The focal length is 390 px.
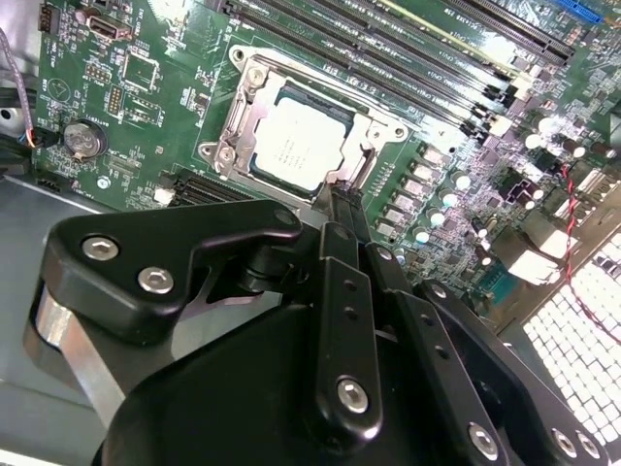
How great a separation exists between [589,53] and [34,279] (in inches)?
11.52

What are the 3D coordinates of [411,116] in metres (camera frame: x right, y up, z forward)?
(0.055, 0.062, 0.205)

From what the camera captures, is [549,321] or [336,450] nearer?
[336,450]

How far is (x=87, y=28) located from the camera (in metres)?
0.192

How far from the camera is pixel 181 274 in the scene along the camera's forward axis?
76 mm

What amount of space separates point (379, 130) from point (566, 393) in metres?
0.162

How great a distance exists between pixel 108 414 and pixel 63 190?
0.217m

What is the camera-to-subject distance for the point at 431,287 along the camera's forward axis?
121 millimetres

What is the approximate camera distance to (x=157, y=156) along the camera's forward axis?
0.225m

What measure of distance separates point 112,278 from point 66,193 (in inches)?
8.24

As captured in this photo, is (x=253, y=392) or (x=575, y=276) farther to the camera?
(x=575, y=276)

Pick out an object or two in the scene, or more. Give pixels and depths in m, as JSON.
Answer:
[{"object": "cpu", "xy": [296, 147], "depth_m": 0.209}]

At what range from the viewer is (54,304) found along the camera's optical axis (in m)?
0.071

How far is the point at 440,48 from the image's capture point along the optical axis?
0.614 feet

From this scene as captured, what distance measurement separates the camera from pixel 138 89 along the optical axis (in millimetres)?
206

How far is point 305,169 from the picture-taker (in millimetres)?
215

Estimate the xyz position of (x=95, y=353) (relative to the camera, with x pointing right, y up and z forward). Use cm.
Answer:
(-3.7, -2.1, 6.6)

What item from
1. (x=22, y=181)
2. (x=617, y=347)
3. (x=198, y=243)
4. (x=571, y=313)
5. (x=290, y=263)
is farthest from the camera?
(x=22, y=181)
